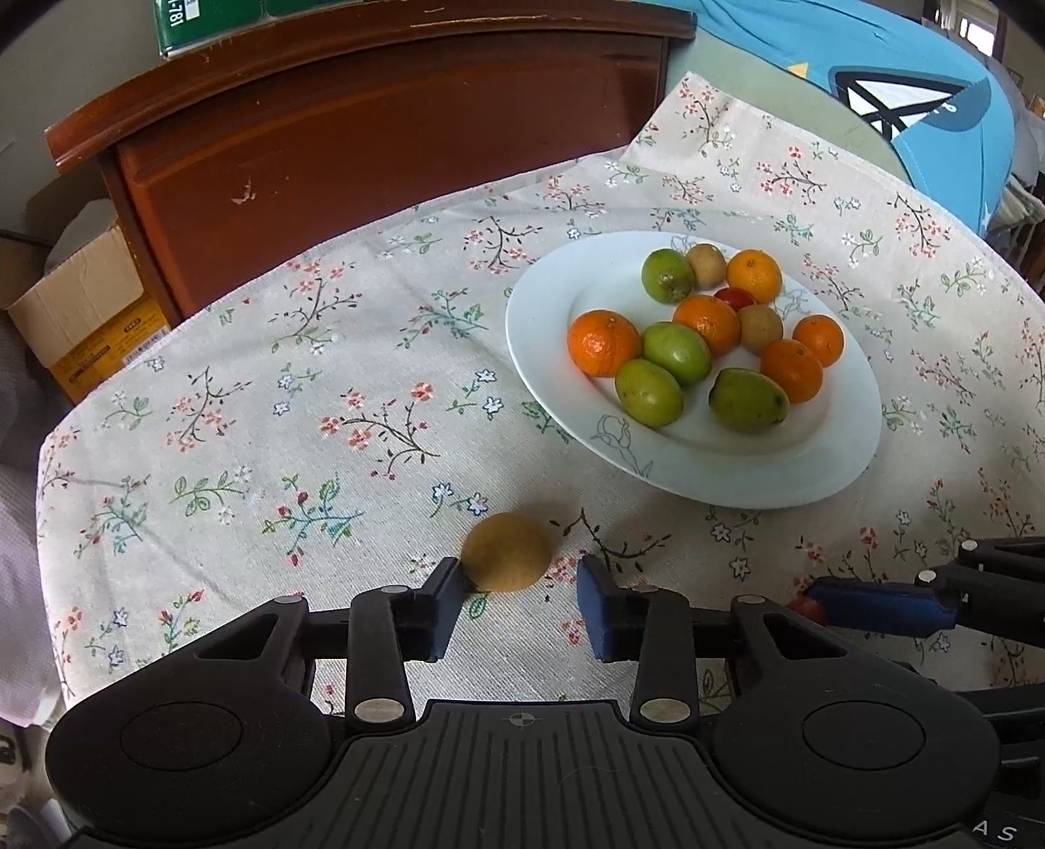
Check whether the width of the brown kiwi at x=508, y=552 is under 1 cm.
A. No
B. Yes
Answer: A
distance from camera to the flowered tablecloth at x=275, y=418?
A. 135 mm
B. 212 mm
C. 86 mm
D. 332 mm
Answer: B
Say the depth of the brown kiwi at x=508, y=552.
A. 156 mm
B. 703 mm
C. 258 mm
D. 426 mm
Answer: A
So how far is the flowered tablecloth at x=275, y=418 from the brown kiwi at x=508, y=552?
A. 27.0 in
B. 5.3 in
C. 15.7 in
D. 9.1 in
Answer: B
